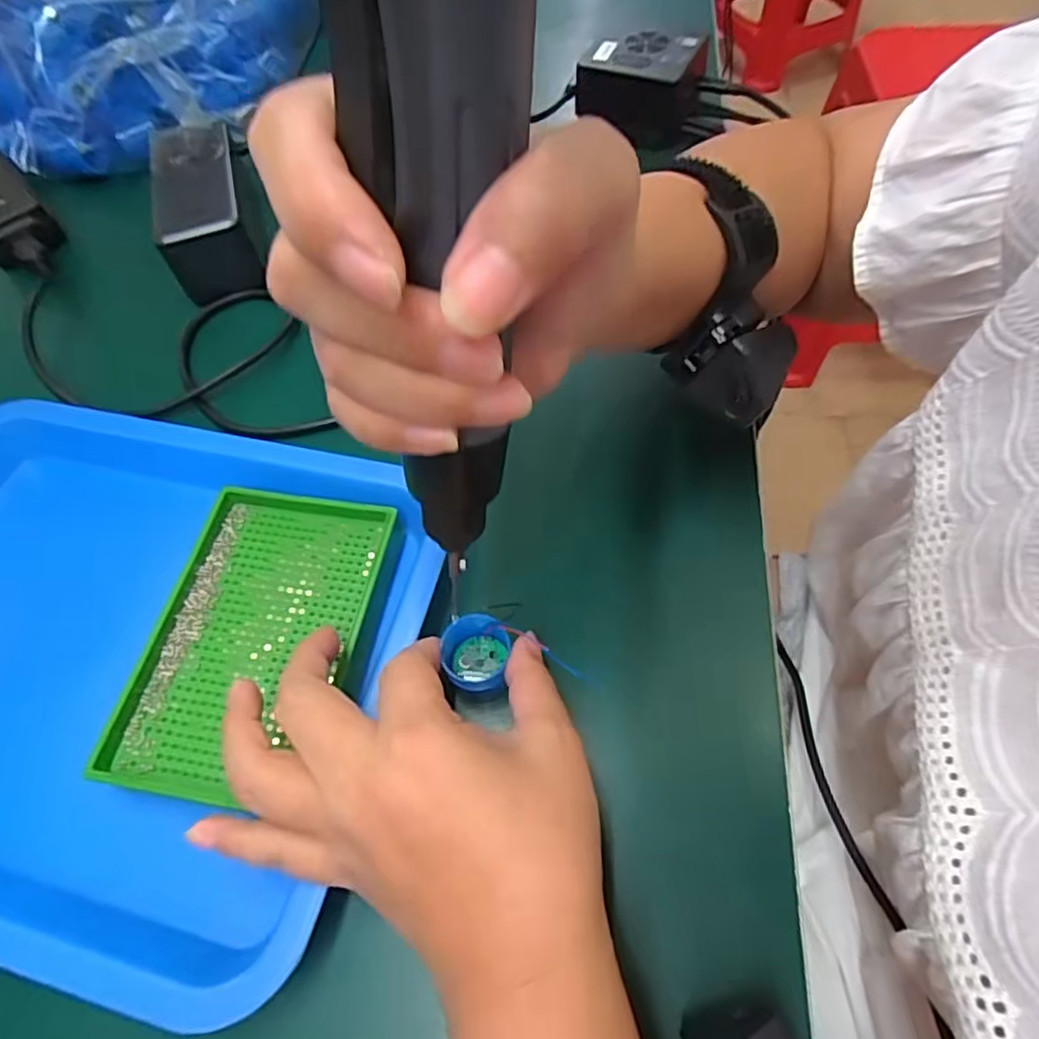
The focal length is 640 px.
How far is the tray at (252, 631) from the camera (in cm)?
28.2
